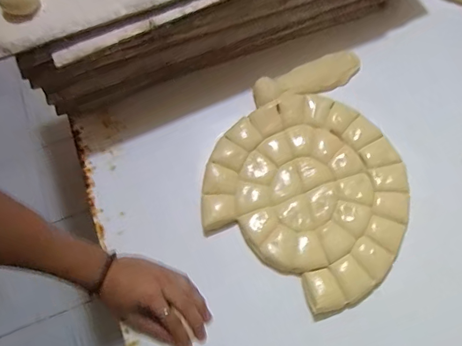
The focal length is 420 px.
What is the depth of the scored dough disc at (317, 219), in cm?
58.3
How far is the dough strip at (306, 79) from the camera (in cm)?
64.7
